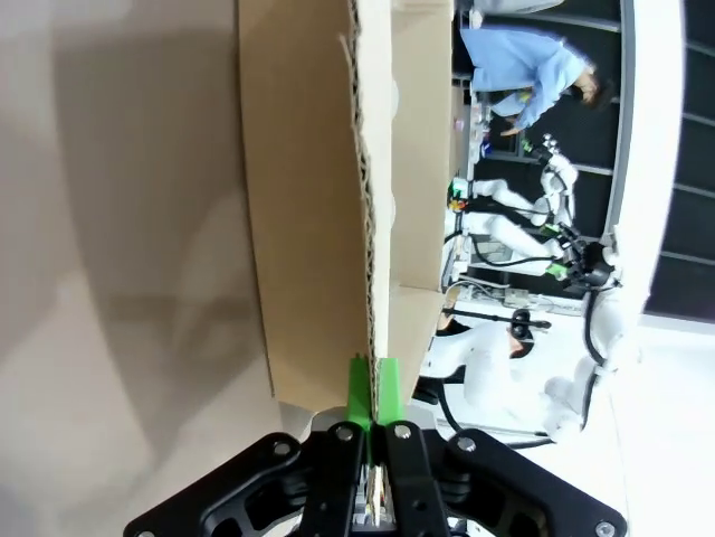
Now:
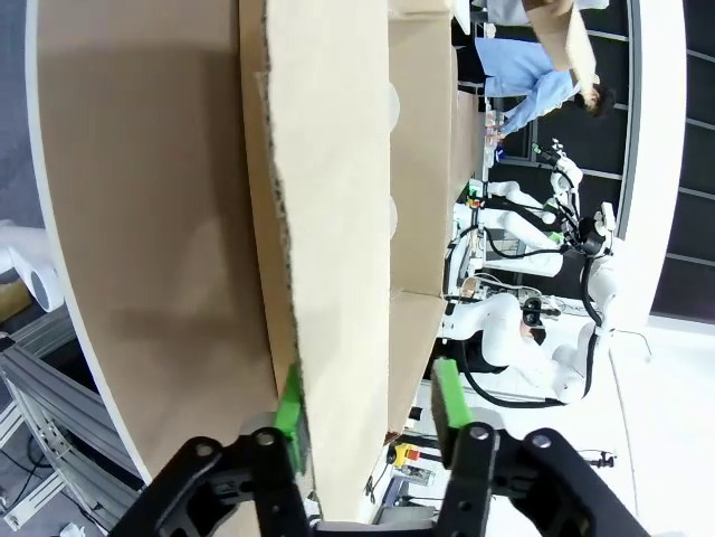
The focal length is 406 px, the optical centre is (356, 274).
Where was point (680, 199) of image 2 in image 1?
[675, 196]
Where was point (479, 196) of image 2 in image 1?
[464, 197]
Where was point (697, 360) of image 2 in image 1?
[691, 361]
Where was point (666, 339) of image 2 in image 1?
[659, 339]
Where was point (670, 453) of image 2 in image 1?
[664, 459]
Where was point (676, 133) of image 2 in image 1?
[671, 128]
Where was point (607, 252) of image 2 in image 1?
[615, 284]
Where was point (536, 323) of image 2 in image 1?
[525, 337]
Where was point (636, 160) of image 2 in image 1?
[628, 156]
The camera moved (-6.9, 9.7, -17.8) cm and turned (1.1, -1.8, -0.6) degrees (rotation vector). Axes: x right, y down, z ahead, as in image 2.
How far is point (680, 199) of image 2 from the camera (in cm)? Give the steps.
Match in image 1: (675, 196)
Lens distortion: too large to triangulate
Depth ≈ 367.5 cm
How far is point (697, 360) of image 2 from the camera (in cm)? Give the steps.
Match in image 1: (691, 361)
Lens distortion: too large to triangulate
Depth ≈ 372.7 cm
